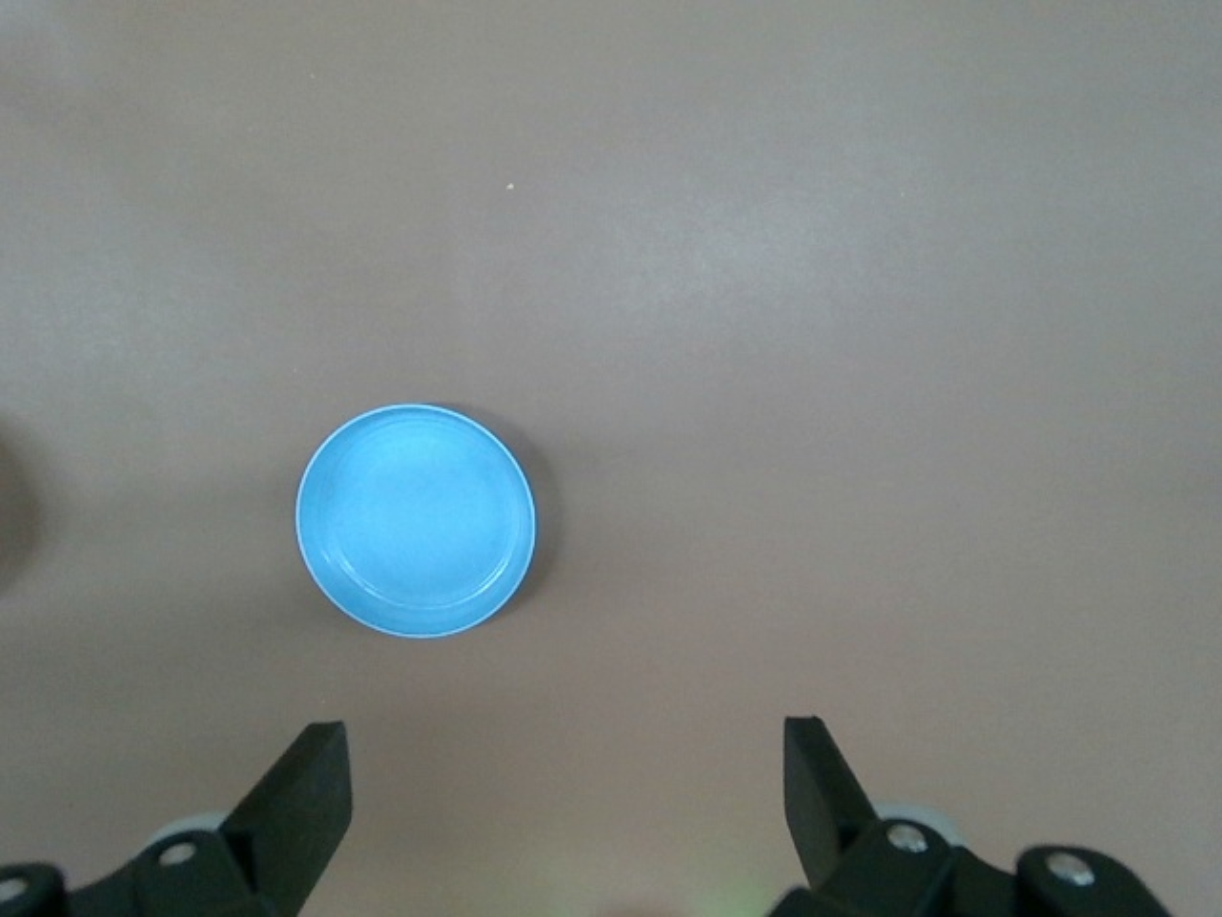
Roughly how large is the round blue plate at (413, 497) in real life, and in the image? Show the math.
True size ≈ 19.4 cm
Opposite edges: (296, 521), (533, 521)
Size in pixels = 533 − 296 = 237 px
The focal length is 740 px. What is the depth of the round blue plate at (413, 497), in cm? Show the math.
Depth = focal length × true size / size in pixels = 740 × 19.4 / 237 = 60.6 cm
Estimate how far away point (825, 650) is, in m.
0.653
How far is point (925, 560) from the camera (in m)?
0.639
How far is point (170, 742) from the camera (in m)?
0.663
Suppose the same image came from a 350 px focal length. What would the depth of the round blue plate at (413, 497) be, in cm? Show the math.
Depth = focal length × true size / size in pixels = 350 × 19.4 / 237 = 28.6 cm
